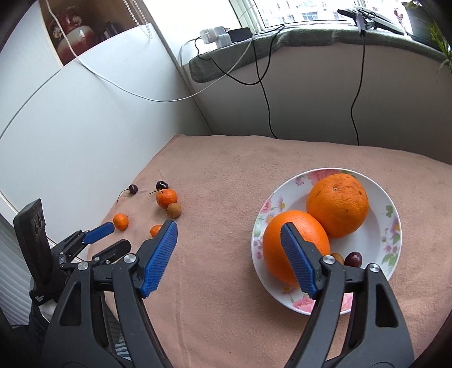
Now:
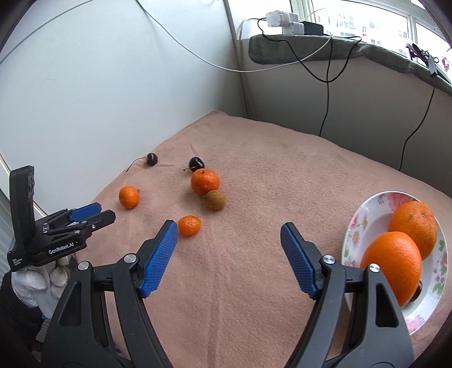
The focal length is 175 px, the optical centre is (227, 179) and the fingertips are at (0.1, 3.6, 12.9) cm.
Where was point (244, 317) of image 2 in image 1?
[195, 289]
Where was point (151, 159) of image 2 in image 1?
[132, 189]
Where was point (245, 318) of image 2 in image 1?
[196, 290]
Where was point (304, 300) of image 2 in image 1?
[235, 274]
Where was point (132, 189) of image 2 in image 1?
[121, 215]
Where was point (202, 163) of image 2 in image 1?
[165, 184]
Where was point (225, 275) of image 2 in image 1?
[181, 261]
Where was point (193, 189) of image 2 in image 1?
[160, 205]
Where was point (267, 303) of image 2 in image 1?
[208, 277]
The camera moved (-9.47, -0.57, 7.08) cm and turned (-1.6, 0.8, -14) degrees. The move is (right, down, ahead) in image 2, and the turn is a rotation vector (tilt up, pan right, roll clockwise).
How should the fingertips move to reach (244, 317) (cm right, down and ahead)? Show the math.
In image 1: (195, 289)
Lens distortion: too large to triangulate
Estimated depth ≈ 12.5 cm
Right of the camera ≈ 1.6 cm
Down from the camera ≈ 13.0 cm
Offset = (right, down, depth) - fingertips = (1.6, 13.0, 12.5) - (0.1, 3.6, 12.9) = (1.5, 9.4, -0.4) cm
Would closing now pinch that exact spot? no
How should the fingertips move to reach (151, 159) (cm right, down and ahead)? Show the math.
In image 1: (132, 189)
Lens distortion: too large to triangulate
Estimated depth ≈ 32.7 cm
Right of the camera ≈ -15.4 cm
Down from the camera ≈ -3.9 cm
Offset = (right, down, depth) - fingertips = (-15.4, -3.9, 32.7) - (0.1, 3.6, 12.9) = (-15.5, -7.5, 19.8) cm
Would closing now pinch that exact spot? no
